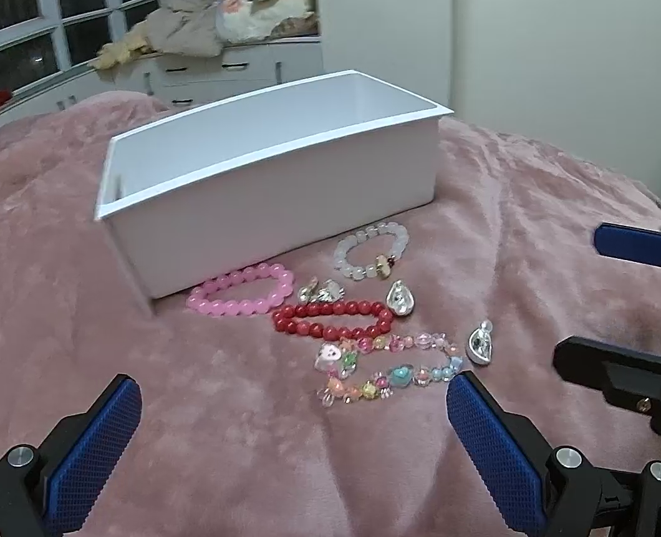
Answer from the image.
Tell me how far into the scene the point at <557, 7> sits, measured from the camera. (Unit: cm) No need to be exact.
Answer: It's roughly 73 centimeters from the lens.
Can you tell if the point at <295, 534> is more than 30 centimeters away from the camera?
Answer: no
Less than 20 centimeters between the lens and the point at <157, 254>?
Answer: no
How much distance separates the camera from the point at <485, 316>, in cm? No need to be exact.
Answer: Around 24 centimeters.
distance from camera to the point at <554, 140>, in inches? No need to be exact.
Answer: It's roughly 39 inches from the lens.
